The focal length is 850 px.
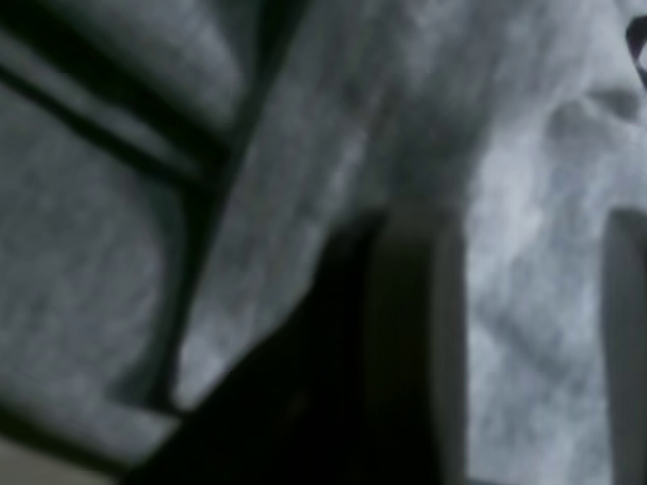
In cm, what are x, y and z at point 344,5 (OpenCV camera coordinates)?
(0.6, -4.7, 18.1)

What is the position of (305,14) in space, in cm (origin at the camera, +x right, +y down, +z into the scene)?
(-0.2, -4.5, 18.3)

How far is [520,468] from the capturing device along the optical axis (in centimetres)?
20.6

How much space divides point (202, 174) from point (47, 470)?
0.072m

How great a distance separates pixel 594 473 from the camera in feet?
0.693

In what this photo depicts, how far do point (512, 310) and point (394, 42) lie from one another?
63 mm

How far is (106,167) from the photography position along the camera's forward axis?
0.634 feet

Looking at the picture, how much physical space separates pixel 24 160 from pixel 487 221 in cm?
9.3

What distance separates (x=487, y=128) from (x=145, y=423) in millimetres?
98

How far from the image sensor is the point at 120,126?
19.3cm

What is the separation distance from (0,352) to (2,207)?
0.029 meters

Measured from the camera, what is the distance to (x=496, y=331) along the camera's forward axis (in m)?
0.193

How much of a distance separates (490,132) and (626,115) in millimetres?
38

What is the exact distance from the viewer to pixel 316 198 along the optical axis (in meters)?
0.185

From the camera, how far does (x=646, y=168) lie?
0.617ft

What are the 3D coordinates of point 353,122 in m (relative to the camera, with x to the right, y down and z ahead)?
(0.007, -0.025, 0.183)

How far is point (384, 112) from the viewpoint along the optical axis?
0.182 metres

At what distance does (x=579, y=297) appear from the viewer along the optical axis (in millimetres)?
189
